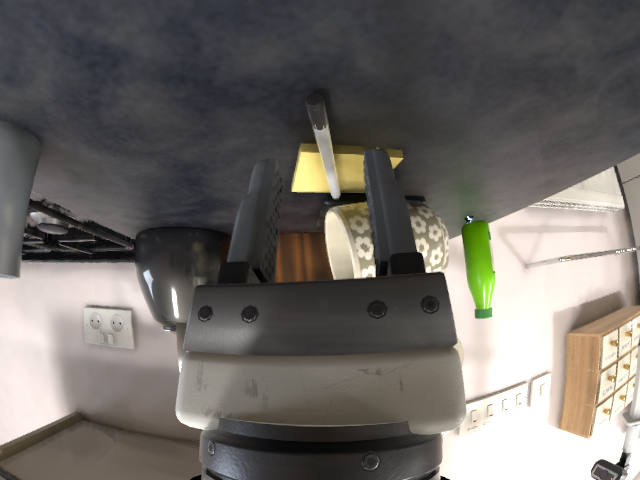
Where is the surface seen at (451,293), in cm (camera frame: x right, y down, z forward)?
(30.1, 12.3, 60.9)

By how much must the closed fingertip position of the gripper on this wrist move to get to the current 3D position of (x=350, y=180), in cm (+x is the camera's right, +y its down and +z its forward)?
(2.4, -1.6, 10.3)

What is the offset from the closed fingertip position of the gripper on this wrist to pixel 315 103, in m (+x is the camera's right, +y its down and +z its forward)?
(-0.003, -0.029, -0.006)

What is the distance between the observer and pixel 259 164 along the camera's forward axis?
0.119m

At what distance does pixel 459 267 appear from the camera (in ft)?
2.045

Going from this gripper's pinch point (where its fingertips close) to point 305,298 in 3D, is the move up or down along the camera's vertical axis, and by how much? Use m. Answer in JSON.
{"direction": "down", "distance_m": 0.047}

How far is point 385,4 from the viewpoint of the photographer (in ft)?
0.257

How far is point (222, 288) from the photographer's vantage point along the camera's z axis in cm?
7.5

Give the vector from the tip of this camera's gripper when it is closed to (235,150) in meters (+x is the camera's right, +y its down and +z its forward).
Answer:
(-0.058, -0.028, 0.057)

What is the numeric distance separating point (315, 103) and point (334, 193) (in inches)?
4.70

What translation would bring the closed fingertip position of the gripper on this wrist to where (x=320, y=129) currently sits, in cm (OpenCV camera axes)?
(-0.1, -2.4, 1.3)

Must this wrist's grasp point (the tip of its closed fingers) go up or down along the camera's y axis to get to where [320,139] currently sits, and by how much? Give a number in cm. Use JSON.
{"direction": "up", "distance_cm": 2.2}

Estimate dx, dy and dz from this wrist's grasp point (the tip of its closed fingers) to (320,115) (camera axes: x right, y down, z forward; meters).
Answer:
(-0.001, -0.026, 0.002)

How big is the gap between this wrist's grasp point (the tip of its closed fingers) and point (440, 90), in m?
0.076

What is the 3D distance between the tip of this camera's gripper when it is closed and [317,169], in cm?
8.2

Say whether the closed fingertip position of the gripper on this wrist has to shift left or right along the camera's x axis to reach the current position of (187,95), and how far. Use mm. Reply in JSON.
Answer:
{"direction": "left", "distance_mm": 67}

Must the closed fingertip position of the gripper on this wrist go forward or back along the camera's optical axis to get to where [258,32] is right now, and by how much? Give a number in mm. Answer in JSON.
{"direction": "back", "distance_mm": 36}

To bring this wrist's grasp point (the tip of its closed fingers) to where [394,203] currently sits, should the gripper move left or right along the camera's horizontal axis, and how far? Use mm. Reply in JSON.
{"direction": "right", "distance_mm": 25}
